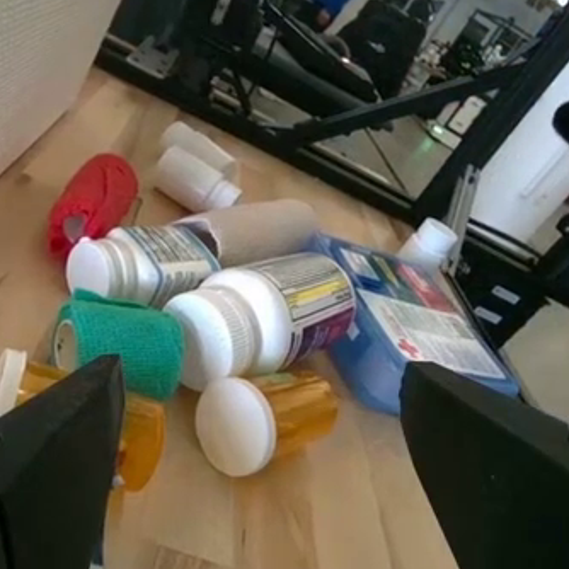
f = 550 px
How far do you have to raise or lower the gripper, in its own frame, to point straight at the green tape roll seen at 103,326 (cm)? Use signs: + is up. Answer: -3.9
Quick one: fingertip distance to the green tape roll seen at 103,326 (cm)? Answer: 13.0
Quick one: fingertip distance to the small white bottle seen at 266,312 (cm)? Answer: 15.6
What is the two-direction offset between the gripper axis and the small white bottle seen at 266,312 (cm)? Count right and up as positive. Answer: (1.5, -4.8)
